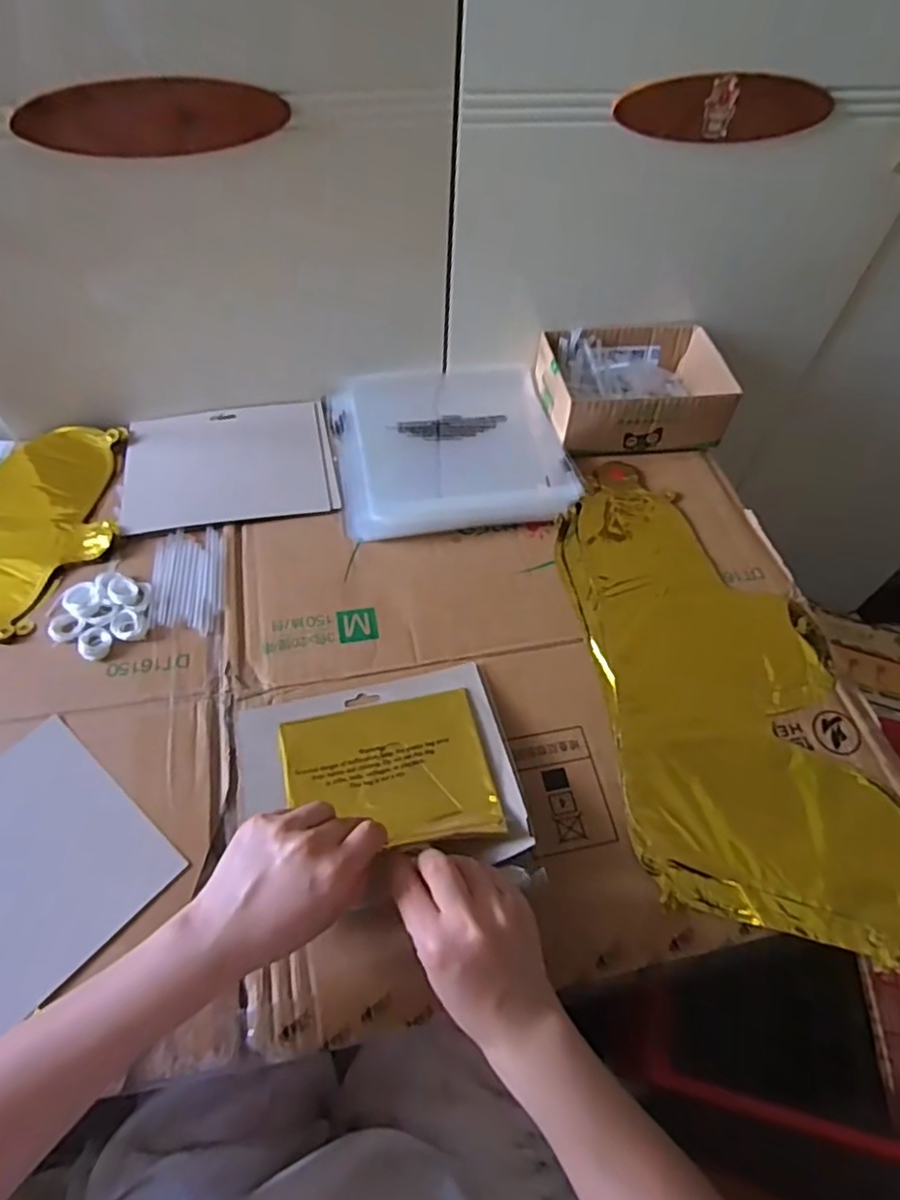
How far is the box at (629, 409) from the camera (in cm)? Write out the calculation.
Opposite edges: (537, 395), (738, 383)
Real size ≈ 21.7 cm
Size in the image = sqrt((738 - 537)^2 + (395 - 383)^2) = 201 px
Focal length ≈ 650 px
Depth = focal length * real size / size in the image = 650 * 21.7 / 201 = 70.2 cm
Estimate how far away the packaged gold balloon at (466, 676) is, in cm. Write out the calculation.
Opposite edges: (236, 766), (515, 767)
Real size ≈ 20.2 cm
Size in the image = sqrt((515 - 236)^2 + (767 - 766)^2) = 279 px
Depth = focal length * real size / size in the image = 650 * 20.2 / 279 = 47.1 cm
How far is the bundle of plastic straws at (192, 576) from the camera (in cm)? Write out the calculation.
Opposite edges: (205, 530), (205, 636)
Real size ≈ 9.3 cm
Size in the image = 636 - 530 = 106 px
Depth = focal length * real size / size in the image = 650 * 9.3 / 106 = 57.0 cm
